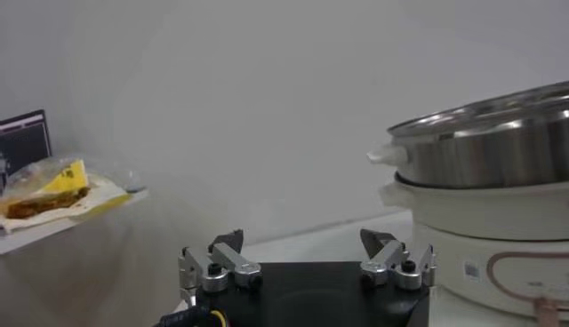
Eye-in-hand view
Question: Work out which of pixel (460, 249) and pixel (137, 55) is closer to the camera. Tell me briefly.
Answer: Pretty sure it's pixel (460, 249).

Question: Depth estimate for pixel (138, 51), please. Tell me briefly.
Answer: Its depth is about 73.0 cm.

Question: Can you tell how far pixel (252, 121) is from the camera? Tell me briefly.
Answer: Somewhere near 72.7 cm.

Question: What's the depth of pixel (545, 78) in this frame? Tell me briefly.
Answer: Approximately 63.4 cm.

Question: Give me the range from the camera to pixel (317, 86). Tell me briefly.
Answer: About 69.8 cm from the camera.

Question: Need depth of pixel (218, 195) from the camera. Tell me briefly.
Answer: The camera is 76.1 cm from pixel (218, 195).

